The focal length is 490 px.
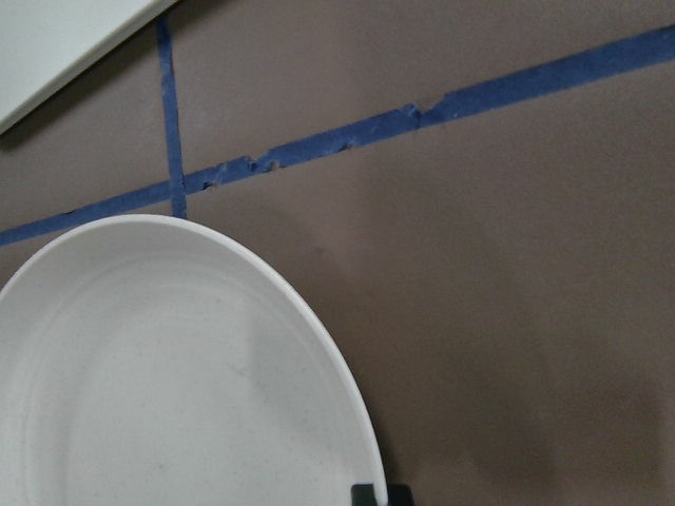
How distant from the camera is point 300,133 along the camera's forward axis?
0.653 ft

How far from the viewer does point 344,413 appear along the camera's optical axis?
6.64 inches

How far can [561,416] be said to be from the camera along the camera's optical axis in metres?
0.15

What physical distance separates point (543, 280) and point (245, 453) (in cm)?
13.4

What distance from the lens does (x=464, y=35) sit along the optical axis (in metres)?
0.16

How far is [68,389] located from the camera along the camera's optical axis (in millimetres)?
240

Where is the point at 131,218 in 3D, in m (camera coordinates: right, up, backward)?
(-0.081, 0.013, -0.191)

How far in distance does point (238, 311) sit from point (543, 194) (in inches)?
4.70

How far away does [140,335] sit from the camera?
0.730 ft

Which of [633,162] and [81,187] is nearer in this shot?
[633,162]

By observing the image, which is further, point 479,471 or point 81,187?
point 81,187

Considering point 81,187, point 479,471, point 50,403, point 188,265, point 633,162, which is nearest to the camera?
point 633,162

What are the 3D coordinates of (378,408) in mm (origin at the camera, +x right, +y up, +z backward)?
(15, -58, -181)

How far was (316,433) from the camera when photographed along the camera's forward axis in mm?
181

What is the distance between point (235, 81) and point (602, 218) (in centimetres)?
15.9

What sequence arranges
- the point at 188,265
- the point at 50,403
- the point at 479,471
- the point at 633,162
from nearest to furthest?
the point at 633,162 → the point at 479,471 → the point at 188,265 → the point at 50,403

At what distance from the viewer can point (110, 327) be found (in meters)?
0.23

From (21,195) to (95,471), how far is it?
18.4 centimetres

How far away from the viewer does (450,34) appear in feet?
0.55

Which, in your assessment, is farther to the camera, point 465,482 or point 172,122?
point 172,122

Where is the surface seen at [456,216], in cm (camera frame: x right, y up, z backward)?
(4.0, 1.2, -16.6)

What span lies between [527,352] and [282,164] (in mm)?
119

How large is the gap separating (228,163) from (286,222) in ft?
0.14
